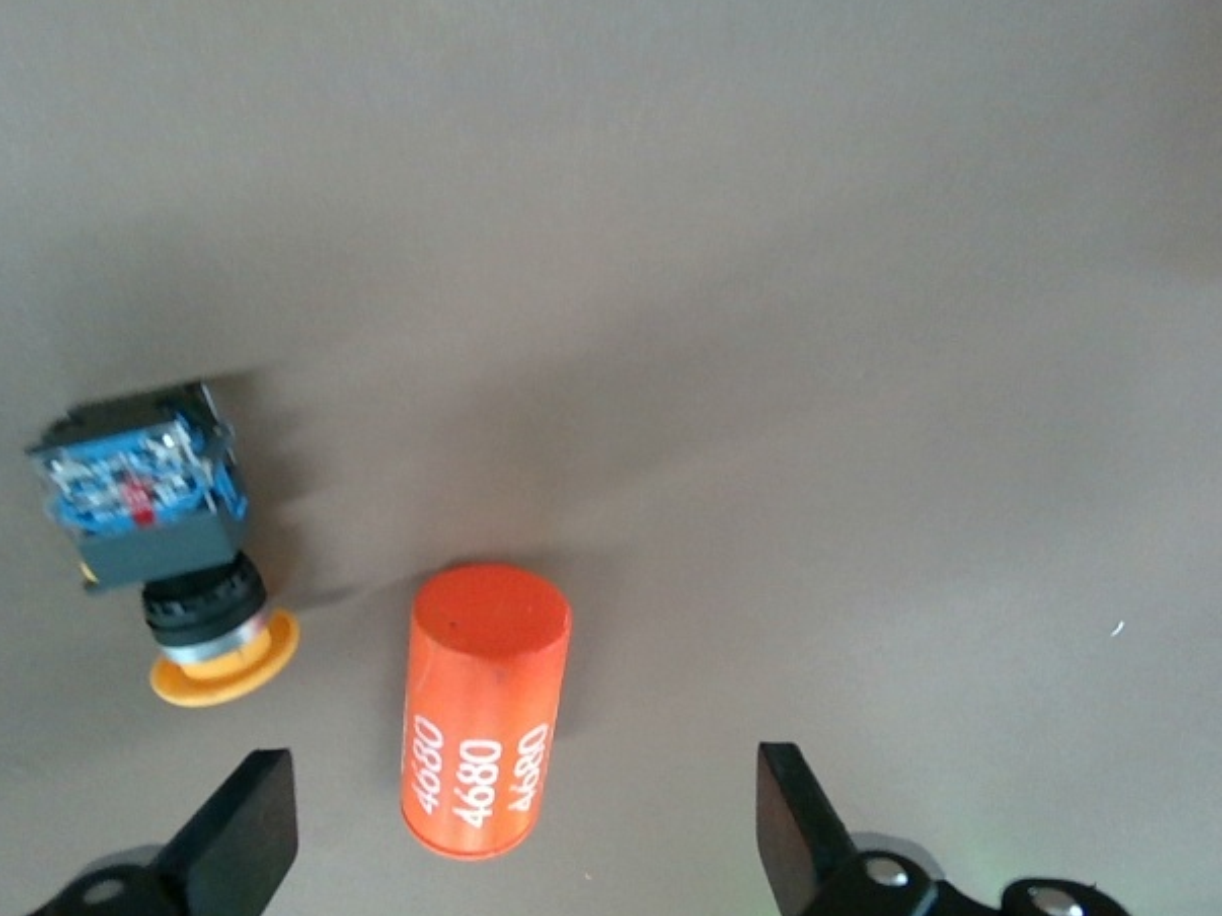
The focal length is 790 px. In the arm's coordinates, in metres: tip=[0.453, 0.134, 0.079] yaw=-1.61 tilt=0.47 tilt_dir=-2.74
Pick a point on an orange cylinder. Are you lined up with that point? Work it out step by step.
Orange cylinder: at (489, 625)
Spot straight below the gripper: (483, 534)
Offset right in the image ≈ -0.003 m
Offset up in the image ≈ -0.010 m
Image right, in the arm's axes = (cos(yaw), sin(yaw)) = (cos(-1.61), sin(-1.61)) = (-0.039, -0.999)
Image up, in the arm's axes = (-sin(yaw), cos(yaw)) = (0.999, -0.039)
Move = offset right × image right + offset up × image up = -0.003 × (-0.039, -0.999) + (-0.010) × (0.999, -0.039) = (-0.010, 0.003) m
Target = tip + move = (0.453, 0.134) + (-0.010, 0.003) = (0.443, 0.137) m
Distance to move = √((-0.010)² + 0.003²) = 0.010 m
Lined up (within 0.02 m)? 0.010 < 0.02, so yes
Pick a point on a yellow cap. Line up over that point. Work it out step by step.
Yellow cap: at (223, 679)
Spot straight below the gripper: (483, 534)
Offset right in the image ≈ -0.074 m
Offset up in the image ≈ -0.013 m
Image right, in the arm's axes = (cos(yaw), sin(yaw)) = (cos(-1.61), sin(-1.61)) = (-0.039, -0.999)
Image up, in the arm's axes = (-sin(yaw), cos(yaw)) = (0.999, -0.039)
Move = offset right × image right + offset up × image up = -0.074 × (-0.039, -0.999) + (-0.013) × (0.999, -0.039) = (-0.010, 0.074) m
Target = tip + move = (0.453, 0.134) + (-0.010, 0.074) = (0.443, 0.208) m
Distance to move = √((-0.010)² + 0.074²) = 0.075 m
Already lined up (within 0.02 m)? 0.075 ≥ 0.02, so no
